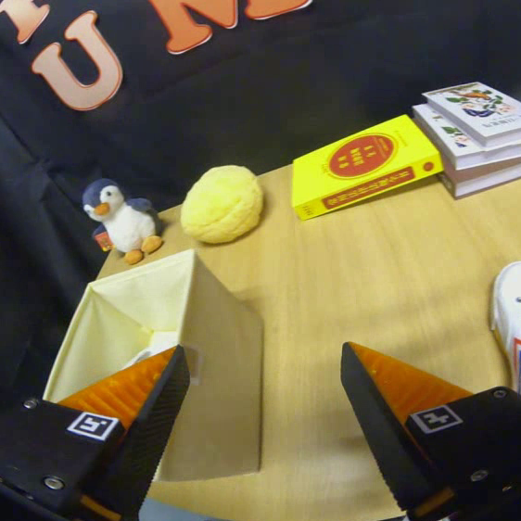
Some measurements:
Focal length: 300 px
Question: The plush penguin at pixel column 120, row 220 and the storage box at pixel column 213, row 345: distance?
Answer: 48.1 cm.

Question: The wooden table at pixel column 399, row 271 and the yellow book at pixel column 366, row 164: distance?
Answer: 21.7 cm.

Question: What's the depth to the wooden table?
Answer: 36.1 cm.

Question: How broad is the yellow ball?
Answer: 14.6 cm.

Question: what depth is the yellow book at
Answer: 47.6 cm.

